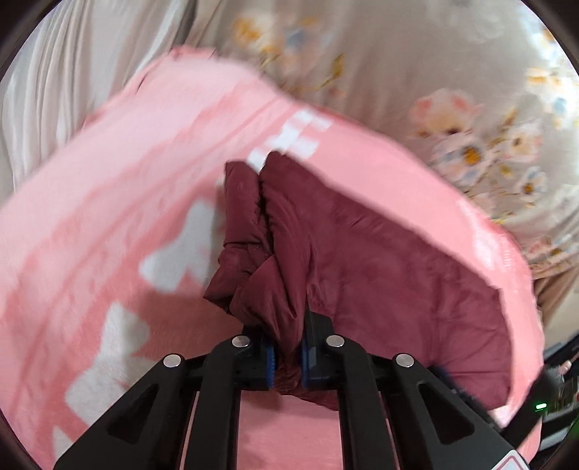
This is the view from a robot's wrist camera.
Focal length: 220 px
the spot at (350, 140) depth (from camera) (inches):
20
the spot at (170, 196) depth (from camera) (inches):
10
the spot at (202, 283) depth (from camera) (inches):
8
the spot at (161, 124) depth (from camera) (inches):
12
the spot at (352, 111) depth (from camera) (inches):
21
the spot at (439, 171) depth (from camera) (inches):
23
